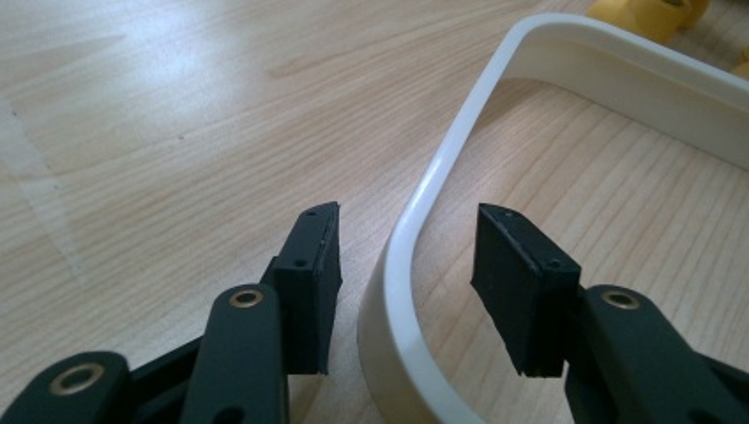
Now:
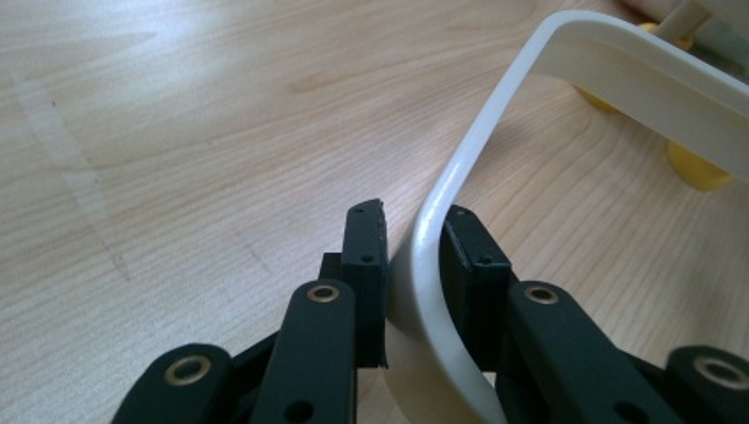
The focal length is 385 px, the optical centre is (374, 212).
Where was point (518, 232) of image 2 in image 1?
[543, 202]
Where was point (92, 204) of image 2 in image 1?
[51, 211]
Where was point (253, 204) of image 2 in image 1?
[229, 196]
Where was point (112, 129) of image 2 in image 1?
[76, 133]
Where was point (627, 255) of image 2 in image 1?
[682, 217]
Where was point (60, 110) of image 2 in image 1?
[22, 119]
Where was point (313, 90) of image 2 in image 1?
[295, 74]
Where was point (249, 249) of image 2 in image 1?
[225, 246]
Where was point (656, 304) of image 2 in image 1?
[729, 272]
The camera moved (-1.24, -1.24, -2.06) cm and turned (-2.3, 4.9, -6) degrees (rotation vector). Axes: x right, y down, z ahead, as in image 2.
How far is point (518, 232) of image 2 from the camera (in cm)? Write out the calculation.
In image 1: (543, 202)
Lens distortion: small
With the camera's turn undone = (543, 202) rotated by (2.3, -4.9, 6) degrees = (506, 203)
Shift in y = 203 - 232 = -29 px
Pixels from centre = 203 - 212 = -9 px
Depth = (focal length * move down - pixels from centre * move ahead) / shift = (385 * (-1.24) - (-9) * (-2.06)) / (-29) = (-477.4 - 18.54) / (-29) = -495.94 / (-29) = 17.1 cm
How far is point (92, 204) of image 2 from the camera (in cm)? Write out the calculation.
In image 1: (51, 211)
Lens distortion: small
With the camera's turn undone = (51, 211) rotated by (2.3, -4.9, 6) degrees = (-8, 156)
Shift in x = -8 - 92 = -100 px
Pixels from centre = -8 - 374 = -382 px
Depth = (focal length * move right - pixels from centre * move ahead) / shift = (385 * (-1.24) - (-382) * (-2.06)) / (-100) = (-477.4 - 786.92) / (-100) = -1264.32 / (-100) = 12.6 cm
